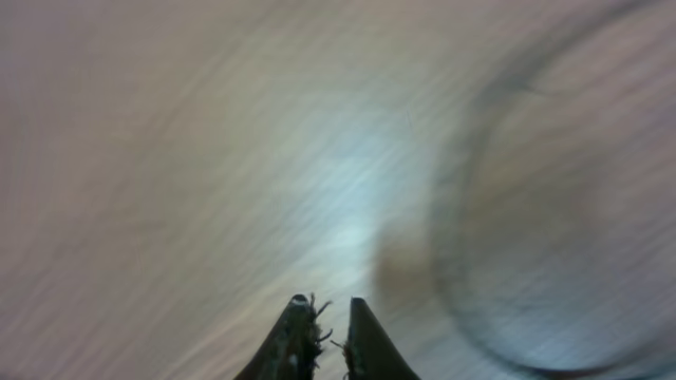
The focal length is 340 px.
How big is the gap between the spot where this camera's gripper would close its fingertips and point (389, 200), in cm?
8.8

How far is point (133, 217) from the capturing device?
218mm

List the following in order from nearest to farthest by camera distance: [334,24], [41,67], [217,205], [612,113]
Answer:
1. [612,113]
2. [334,24]
3. [217,205]
4. [41,67]

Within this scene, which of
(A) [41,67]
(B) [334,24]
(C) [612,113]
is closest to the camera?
(C) [612,113]

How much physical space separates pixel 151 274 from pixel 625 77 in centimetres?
27.0

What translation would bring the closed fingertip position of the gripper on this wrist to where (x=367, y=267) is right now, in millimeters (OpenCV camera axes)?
(17, 6, 83)

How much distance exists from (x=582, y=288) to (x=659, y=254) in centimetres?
3.2

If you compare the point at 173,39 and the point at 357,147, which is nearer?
the point at 357,147

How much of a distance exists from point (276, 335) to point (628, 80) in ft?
0.571

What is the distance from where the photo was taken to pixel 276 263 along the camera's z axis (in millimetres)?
191

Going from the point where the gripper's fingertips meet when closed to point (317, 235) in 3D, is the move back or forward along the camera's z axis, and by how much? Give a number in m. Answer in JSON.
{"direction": "forward", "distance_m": 0.090}

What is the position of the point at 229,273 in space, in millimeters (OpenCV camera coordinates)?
(-61, 50, 200)

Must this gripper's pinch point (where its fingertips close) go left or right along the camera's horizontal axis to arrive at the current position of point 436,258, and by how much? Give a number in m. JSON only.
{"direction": "right", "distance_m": 0.050}

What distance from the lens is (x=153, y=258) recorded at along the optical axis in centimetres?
21.4

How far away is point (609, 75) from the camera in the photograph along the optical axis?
14.7 cm

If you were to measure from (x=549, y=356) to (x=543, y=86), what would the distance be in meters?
0.123

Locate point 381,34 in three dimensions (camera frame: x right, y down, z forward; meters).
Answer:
(0.024, -0.078, 0.173)

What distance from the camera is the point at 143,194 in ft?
0.707

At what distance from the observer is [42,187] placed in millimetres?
239

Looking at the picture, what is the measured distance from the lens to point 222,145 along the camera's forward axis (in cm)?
19.9

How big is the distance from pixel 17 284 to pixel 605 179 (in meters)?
0.372

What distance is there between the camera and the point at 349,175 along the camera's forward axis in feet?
0.588

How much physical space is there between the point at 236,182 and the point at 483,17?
0.501 ft

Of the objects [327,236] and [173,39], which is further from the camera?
[173,39]

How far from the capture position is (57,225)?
23.6 cm

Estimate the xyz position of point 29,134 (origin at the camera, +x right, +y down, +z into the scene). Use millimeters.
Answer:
(-218, -38, 242)

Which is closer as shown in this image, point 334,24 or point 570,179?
point 570,179
